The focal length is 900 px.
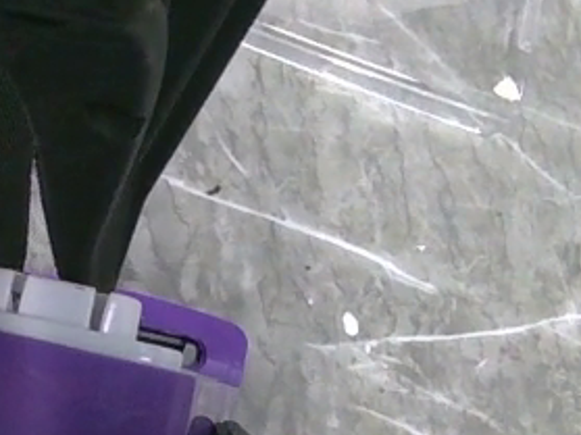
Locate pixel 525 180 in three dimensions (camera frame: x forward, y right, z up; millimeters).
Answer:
(352, 81, 12)

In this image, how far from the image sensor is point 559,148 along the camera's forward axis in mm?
359

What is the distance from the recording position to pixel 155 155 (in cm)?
16.8

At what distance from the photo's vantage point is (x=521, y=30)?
36.9 centimetres

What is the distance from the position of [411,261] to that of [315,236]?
3.5 cm

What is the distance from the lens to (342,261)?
1.076 feet

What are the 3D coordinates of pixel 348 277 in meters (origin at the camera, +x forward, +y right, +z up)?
(0.327, 0.019, -0.022)

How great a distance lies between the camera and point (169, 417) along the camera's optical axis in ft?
0.346

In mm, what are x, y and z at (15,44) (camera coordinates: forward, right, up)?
(94, -29, 19)

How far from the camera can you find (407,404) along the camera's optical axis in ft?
1.043

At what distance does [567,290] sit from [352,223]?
0.078m

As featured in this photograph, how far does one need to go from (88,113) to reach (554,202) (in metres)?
0.268

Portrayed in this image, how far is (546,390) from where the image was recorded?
0.330 m

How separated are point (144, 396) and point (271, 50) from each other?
0.255 meters

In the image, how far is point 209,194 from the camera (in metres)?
0.325

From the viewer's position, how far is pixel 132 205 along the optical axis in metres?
0.151
